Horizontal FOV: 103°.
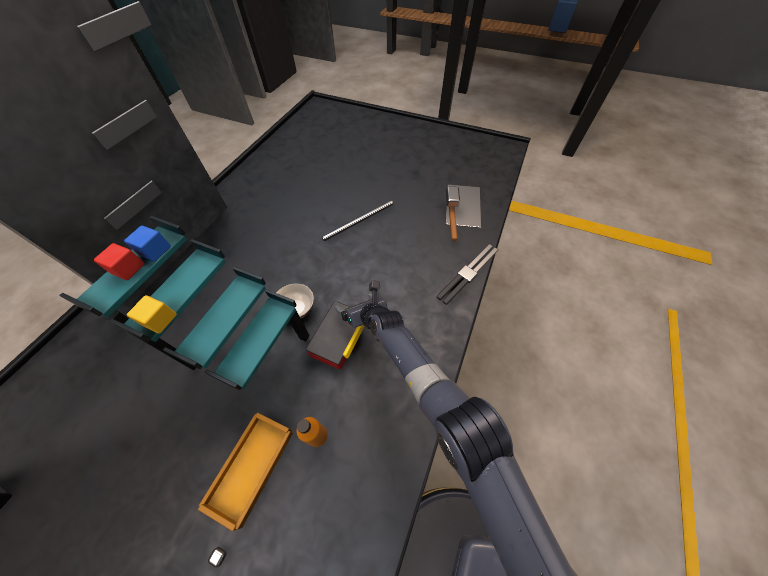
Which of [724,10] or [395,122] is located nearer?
[395,122]

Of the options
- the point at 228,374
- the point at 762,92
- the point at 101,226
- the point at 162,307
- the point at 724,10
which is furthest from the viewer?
the point at 762,92

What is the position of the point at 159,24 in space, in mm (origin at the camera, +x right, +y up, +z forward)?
(-1936, 2272, 2659)

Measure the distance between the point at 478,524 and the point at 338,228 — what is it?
126.3cm

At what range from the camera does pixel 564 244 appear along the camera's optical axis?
2.265 metres

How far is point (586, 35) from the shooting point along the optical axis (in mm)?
3233

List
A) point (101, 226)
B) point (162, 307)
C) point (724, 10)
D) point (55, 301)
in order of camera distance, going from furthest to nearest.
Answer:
point (724, 10)
point (55, 301)
point (101, 226)
point (162, 307)

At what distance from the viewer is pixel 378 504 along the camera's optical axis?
2.420 feet

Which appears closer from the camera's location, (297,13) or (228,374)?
(228,374)

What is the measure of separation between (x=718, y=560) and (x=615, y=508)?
1.331 ft

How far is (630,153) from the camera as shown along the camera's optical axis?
2.840m

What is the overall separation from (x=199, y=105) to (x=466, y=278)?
3.619 m

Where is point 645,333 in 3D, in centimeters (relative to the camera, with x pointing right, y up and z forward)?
(159.3, -27.7, 187.9)

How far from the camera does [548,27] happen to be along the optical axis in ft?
11.025

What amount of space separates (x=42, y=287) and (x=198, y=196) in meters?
1.946

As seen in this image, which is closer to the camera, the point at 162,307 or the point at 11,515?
the point at 162,307

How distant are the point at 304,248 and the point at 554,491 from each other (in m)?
1.591

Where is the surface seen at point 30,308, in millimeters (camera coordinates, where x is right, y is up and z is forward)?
(-2321, -135, 2025)

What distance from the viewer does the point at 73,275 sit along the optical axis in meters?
2.165

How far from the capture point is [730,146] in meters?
2.879

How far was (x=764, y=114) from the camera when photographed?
316.4 cm

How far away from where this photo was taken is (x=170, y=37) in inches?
106.99

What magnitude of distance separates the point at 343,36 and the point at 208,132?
8.678ft
